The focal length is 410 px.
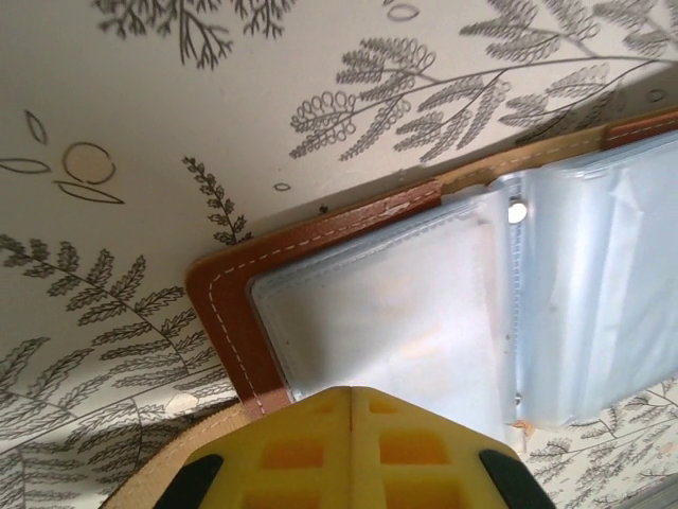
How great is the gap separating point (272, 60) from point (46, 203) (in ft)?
0.150

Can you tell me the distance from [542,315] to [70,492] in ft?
0.426

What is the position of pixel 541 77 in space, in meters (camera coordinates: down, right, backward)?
(-0.040, 0.045, -0.093)

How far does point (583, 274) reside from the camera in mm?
108

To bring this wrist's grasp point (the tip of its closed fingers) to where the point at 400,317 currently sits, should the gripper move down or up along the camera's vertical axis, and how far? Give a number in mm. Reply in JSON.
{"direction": "up", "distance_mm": 20}

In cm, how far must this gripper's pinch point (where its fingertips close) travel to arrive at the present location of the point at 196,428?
3.9

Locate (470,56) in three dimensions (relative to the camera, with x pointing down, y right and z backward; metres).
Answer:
(-0.041, 0.026, -0.085)

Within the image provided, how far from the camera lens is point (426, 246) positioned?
9.2cm

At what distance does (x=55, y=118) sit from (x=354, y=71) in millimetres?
51

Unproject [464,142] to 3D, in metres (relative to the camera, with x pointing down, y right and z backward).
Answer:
(-0.025, 0.028, -0.093)

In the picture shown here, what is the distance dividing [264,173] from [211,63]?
0.021 m

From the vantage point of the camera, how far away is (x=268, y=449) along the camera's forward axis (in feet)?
0.227

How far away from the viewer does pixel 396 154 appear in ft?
0.291

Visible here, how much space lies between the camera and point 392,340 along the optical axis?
10.0cm

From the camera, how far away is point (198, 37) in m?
0.067

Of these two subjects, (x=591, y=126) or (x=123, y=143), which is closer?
(x=123, y=143)

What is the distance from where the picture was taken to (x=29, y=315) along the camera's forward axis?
0.077 metres

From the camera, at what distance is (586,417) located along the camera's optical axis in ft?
0.459

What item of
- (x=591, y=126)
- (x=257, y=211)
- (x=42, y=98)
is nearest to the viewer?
(x=42, y=98)

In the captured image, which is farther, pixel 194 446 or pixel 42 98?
pixel 194 446

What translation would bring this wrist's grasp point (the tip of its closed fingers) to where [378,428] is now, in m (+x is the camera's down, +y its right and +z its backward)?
(-0.004, 0.004, 0.022)

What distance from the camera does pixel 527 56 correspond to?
0.089 metres

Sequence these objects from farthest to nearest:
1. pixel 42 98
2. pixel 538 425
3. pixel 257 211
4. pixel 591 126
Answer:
1. pixel 538 425
2. pixel 591 126
3. pixel 257 211
4. pixel 42 98

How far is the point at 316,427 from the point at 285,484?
14 mm

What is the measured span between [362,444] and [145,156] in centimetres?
6.1

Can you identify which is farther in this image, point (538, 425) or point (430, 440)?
point (538, 425)

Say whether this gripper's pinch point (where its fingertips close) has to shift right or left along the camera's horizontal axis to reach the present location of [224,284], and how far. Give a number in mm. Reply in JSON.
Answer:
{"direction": "left", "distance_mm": 26}
